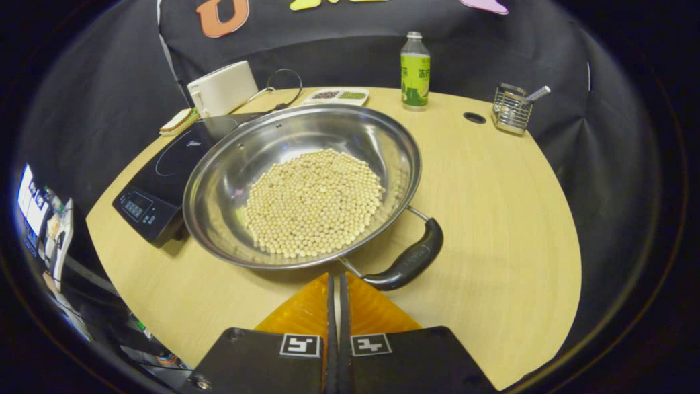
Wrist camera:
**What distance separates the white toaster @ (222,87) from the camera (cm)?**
47.7 cm

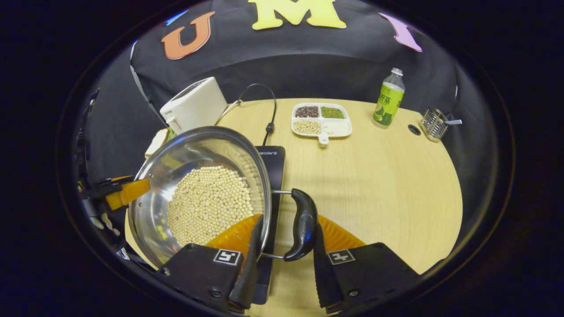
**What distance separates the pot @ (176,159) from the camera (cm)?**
21.9 cm

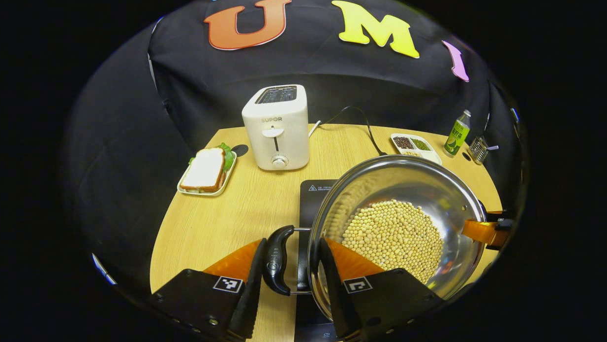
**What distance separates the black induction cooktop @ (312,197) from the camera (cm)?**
24.2 cm

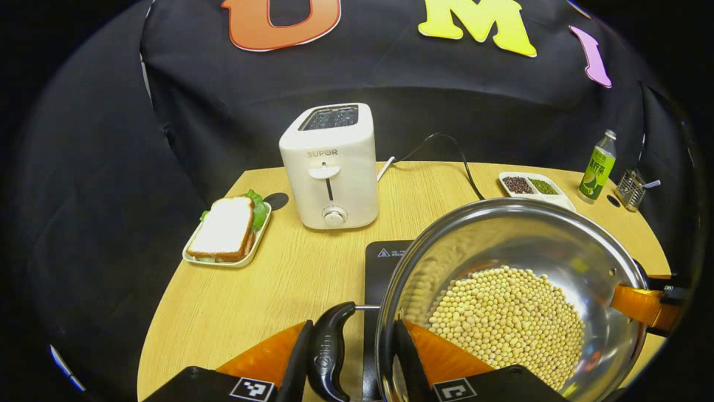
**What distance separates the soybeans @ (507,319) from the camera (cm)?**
15.6 cm

